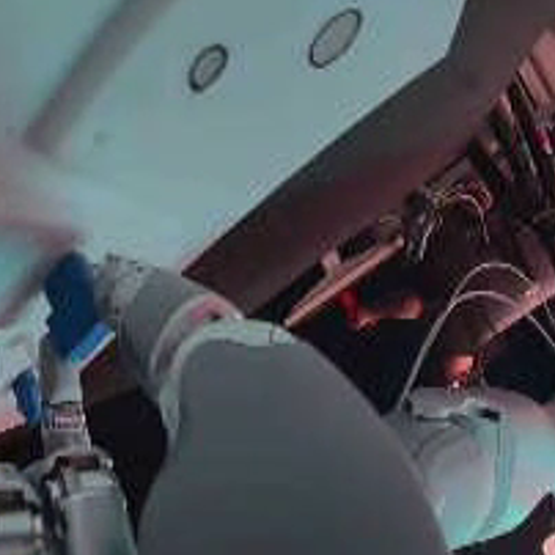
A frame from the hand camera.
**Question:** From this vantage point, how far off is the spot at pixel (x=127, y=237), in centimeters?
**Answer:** The depth is 14.4 centimetres.

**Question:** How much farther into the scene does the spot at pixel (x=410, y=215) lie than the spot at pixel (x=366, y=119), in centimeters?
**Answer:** 119.0 centimetres, approximately.

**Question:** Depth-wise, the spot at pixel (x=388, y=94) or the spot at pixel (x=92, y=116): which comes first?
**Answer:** It's the spot at pixel (x=92, y=116).

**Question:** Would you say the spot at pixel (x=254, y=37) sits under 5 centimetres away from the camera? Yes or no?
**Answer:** no

